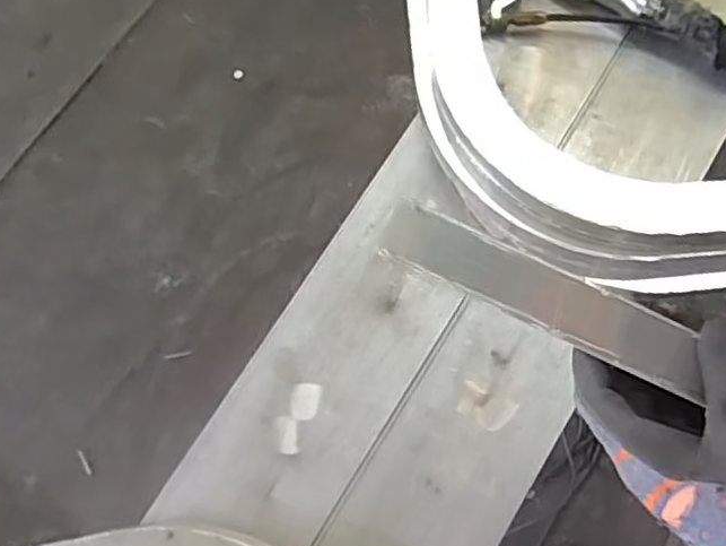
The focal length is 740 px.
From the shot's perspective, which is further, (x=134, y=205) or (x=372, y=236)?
(x=134, y=205)

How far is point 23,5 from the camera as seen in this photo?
159.9cm

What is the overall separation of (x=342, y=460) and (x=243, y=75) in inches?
41.85

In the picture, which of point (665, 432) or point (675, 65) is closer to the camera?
point (665, 432)

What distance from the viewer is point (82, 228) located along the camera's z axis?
148.8cm

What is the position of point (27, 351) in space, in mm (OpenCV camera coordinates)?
(-612, 147, 1416)

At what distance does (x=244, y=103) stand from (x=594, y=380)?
1295 mm

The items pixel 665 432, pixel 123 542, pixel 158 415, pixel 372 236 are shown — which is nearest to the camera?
pixel 665 432

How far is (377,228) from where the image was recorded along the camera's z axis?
30.38 inches

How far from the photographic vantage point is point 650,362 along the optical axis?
343 mm

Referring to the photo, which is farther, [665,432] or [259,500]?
[259,500]

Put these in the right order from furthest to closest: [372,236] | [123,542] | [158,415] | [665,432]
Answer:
1. [158,415]
2. [372,236]
3. [123,542]
4. [665,432]

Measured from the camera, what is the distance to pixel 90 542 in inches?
26.37

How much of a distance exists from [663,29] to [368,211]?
0.38 m

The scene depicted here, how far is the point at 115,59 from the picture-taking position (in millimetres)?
1611

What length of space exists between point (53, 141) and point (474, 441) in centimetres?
119.4

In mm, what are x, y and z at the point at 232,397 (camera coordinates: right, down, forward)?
(-129, 125, 743)

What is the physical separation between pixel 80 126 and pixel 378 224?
1015 millimetres

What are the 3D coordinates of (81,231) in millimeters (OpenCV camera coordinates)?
(-535, -77, 1485)

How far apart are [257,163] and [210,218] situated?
0.474 feet

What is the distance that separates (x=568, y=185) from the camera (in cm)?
67.1

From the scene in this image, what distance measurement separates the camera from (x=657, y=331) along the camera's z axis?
34.3 cm

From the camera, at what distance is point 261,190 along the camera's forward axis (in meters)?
1.49
